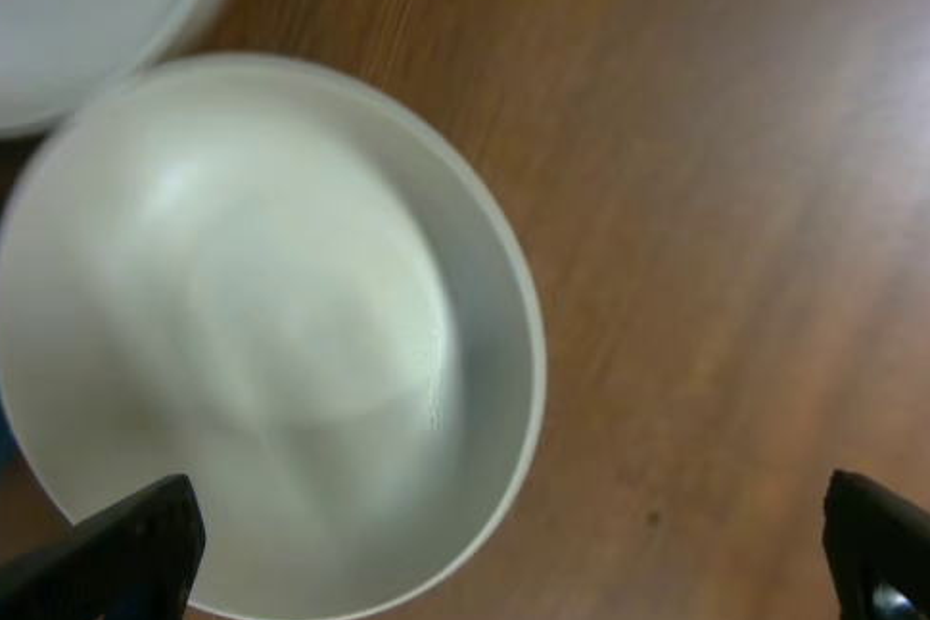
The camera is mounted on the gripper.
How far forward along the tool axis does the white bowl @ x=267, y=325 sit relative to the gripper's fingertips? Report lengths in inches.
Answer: About 6.3 inches
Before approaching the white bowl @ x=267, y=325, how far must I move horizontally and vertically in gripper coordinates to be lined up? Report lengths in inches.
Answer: 3.9 inches to the left / 2.2 inches down
